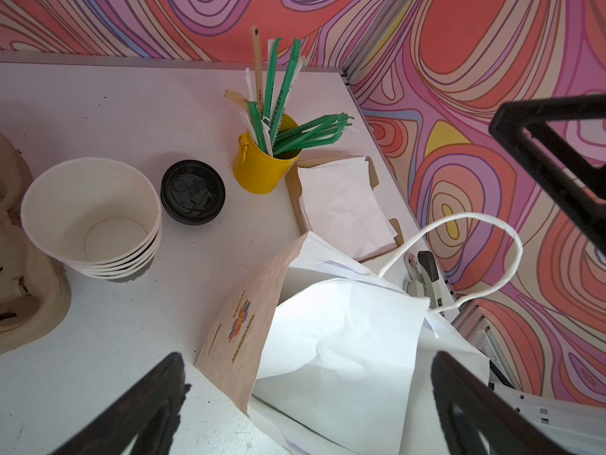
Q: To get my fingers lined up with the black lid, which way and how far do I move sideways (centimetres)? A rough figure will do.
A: left 18 cm
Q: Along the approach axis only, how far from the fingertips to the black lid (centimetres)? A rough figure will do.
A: about 32 cm
